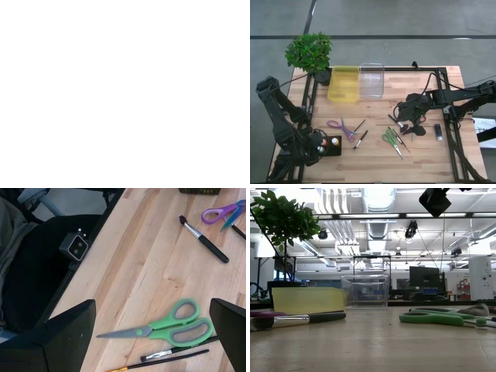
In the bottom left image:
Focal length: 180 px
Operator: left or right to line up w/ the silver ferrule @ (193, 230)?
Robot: right
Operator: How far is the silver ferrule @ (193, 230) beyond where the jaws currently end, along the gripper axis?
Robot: 278 mm
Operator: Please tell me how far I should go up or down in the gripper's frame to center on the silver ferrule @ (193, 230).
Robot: 15 mm up
